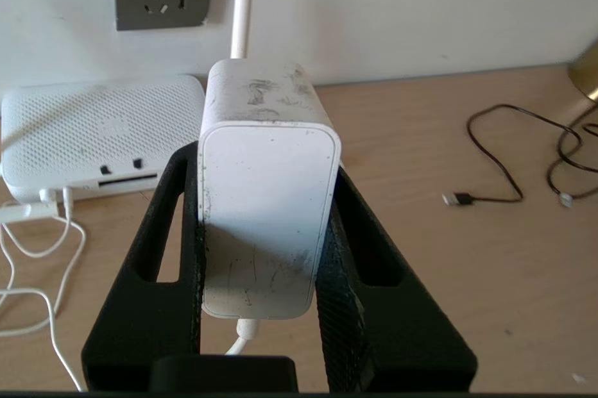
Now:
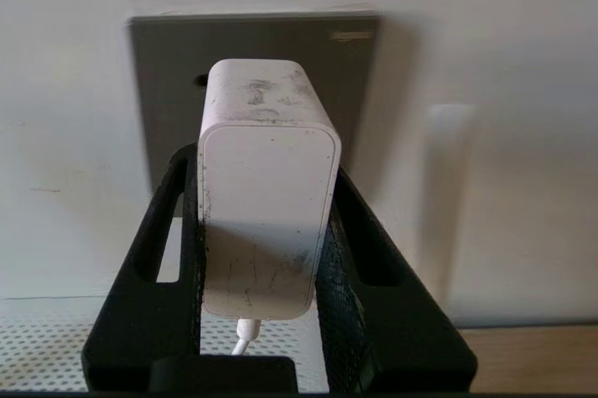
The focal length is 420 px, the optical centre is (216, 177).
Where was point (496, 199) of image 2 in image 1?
[318, 29]
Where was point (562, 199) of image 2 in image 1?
[348, 29]
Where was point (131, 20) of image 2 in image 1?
out of view
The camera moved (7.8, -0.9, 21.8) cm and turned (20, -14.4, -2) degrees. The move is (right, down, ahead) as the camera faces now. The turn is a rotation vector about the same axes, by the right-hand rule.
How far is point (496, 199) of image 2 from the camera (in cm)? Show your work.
Match in image 1: (318, 29)
Lens distortion: small
Corrected for the turn = (318, 29) rotated by (-20, 14.4, 2) degrees = (433, 181)
Parallax in x = 433 − 496 = -63 px
Pixels from centre = 433 − 216 = 217 px
Depth = (focal length × move right − pixels from centre × move ahead) ÷ parallax = (420 × 7.8 − 217 × 21.8) ÷ (-63) = (3276 − 4730.6) ÷ (-63) = -1454.6 ÷ (-63) = 23.1 cm
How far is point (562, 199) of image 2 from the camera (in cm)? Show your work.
Match in image 1: (348, 29)
Lens distortion: small
Corrected for the turn = (348, 29) rotated by (-20, 14.4, 2) degrees = (468, 181)
Parallax in x = 468 − 562 = -94 px
Pixels from centre = 468 − 216 = 252 px
Depth = (focal length × move right − pixels from centre × move ahead) ÷ parallax = (420 × 7.8 − 252 × 21.8) ÷ (-94) = (3276 − 5493.6) ÷ (-94) = -2217.6 ÷ (-94) = 23.6 cm
